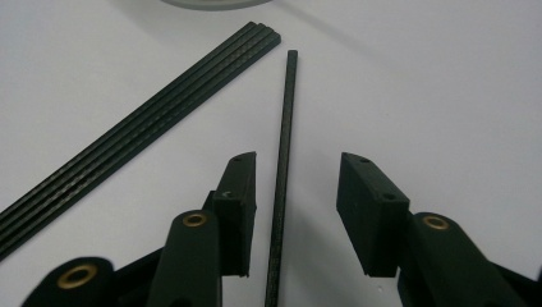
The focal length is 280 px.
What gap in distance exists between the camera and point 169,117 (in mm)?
154

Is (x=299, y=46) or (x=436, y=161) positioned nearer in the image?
(x=436, y=161)

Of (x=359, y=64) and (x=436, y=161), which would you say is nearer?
(x=436, y=161)

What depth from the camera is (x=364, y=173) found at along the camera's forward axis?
0.269 ft

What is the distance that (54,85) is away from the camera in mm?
175

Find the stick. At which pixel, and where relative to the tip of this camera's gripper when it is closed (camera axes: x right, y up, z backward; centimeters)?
[281,173], offset (-0.3, -0.3, -2.7)

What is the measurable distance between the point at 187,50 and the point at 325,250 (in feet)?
0.489

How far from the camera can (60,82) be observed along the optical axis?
17.6 cm

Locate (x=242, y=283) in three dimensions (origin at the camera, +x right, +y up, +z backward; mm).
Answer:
(-12, -55, -118)

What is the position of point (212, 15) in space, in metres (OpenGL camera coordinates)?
(-0.041, 0.098, -0.199)

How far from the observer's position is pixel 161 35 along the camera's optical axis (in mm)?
192

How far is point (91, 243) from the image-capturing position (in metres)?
0.128

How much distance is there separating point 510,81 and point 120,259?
0.745 feet

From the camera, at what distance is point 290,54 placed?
0.572 feet

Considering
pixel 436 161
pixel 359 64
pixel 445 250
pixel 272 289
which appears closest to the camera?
pixel 445 250

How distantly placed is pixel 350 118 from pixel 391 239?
3.67 inches

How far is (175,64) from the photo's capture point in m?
0.178
